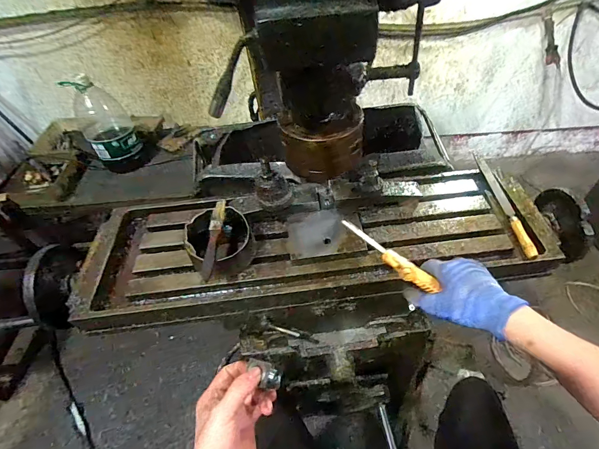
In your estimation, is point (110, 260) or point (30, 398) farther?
point (30, 398)

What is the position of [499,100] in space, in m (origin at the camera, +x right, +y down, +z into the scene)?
(1.098, -0.675, 1.724)

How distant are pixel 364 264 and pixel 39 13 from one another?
1725 millimetres

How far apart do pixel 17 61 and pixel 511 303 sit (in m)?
2.028

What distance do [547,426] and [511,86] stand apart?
5.103ft

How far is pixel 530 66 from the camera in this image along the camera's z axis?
1552mm

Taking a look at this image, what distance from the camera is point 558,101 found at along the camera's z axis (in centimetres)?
169.9

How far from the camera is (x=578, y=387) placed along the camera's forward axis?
31.7 centimetres

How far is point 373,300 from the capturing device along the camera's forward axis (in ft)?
2.005

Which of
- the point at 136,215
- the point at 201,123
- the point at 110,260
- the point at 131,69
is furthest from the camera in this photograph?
the point at 201,123

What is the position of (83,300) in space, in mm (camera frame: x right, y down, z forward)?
(-340, 123, 576)

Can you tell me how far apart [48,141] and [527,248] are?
185.3 cm

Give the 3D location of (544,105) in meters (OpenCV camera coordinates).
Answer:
(1.369, -0.660, 1.729)

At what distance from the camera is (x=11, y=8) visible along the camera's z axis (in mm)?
1452

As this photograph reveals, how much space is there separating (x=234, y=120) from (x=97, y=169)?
0.667 meters

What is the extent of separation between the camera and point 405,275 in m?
0.420

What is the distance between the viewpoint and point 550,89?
1.647m

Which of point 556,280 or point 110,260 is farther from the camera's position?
point 556,280

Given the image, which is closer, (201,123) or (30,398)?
(30,398)

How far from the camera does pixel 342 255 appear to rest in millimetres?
560

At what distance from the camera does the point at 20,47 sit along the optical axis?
60.78 inches

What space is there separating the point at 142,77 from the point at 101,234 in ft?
4.123

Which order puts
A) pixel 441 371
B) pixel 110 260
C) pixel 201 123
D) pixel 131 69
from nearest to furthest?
pixel 110 260 < pixel 441 371 < pixel 131 69 < pixel 201 123
